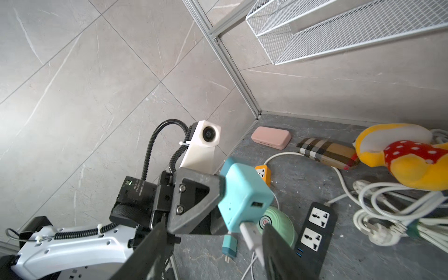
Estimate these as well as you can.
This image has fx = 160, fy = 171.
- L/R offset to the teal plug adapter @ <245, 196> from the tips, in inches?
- Measured left/right from the fingertips, the teal plug adapter @ <245, 196> sits 0.8in to the right.
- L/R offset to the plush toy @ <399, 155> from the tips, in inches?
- Measured left/right from the fingertips, the plush toy @ <399, 155> sits 12.8in to the right.
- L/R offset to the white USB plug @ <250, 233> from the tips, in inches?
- Measured left/right from the fingertips, the white USB plug @ <250, 233> sits 0.9in to the right.
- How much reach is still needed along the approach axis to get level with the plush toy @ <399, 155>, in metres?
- Only counting the approach direction, the plush toy @ <399, 155> is forward of the fingertip plane by 0.178m.
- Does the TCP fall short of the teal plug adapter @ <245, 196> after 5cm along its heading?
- No.
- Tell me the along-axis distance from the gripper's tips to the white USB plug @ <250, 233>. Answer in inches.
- Along where the gripper points, the separation between its tips and the white USB plug @ <250, 233> is 0.4in.
